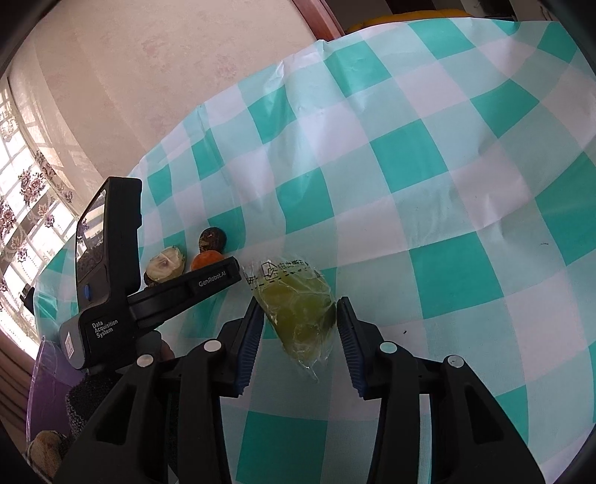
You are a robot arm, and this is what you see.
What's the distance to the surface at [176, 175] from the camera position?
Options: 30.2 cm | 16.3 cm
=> 30.2 cm
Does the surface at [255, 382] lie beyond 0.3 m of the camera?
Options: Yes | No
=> No
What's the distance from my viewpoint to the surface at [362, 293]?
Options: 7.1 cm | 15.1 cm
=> 15.1 cm
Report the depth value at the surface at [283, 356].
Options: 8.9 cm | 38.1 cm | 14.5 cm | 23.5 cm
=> 14.5 cm
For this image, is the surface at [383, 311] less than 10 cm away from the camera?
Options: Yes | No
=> No
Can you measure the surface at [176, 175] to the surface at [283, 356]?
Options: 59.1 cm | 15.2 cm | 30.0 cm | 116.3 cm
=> 30.0 cm
